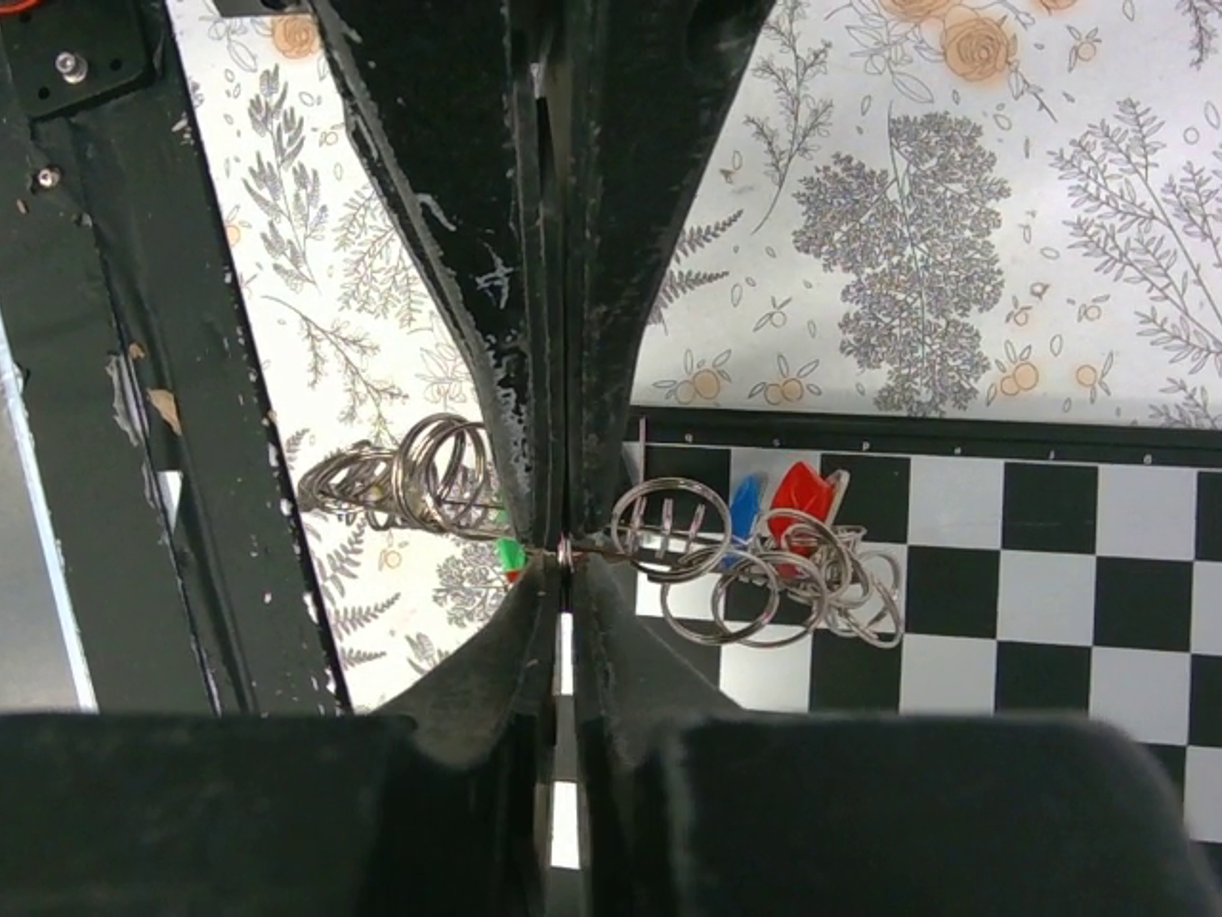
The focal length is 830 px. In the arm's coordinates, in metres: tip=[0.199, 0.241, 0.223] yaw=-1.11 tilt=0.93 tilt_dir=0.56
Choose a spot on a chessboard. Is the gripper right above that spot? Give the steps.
Chessboard: pixel (1121, 554)
Going straight down, the gripper lands at: (640, 533)
Error right in the picture ≈ 0.188 m
Error up in the picture ≈ -0.008 m
Picture right, in the arm's axes = (cos(yaw), sin(yaw)) = (cos(-1.11), sin(-1.11)) = (0.445, -0.896)
Picture up, in the arm's axes = (-sin(yaw), cos(yaw)) = (0.896, 0.445)
Move = error right * picture right + error up * picture up = 0.188 * (0.445, -0.896) + (-0.008) * (0.896, 0.445) = (0.076, -0.172) m
Target = tip + move = (0.199, 0.241) + (0.076, -0.172) = (0.275, 0.069) m
Distance to move = sqrt(0.076^2 + (-0.172)^2) = 0.188 m
Lined up (within 0.02 m)? 0.188 >= 0.02, so no
